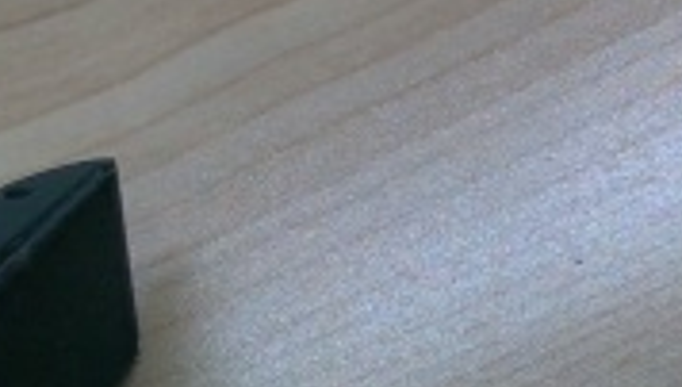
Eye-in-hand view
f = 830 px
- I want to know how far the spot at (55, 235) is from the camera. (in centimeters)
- Roughly 7.7 cm
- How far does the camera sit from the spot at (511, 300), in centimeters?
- Roughly 10.0 cm
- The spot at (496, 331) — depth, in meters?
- Roughly 0.099 m
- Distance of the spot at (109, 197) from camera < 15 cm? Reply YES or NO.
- YES
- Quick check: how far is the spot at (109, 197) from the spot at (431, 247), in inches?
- Roughly 1.5 in
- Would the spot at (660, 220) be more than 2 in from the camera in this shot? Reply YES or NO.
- YES
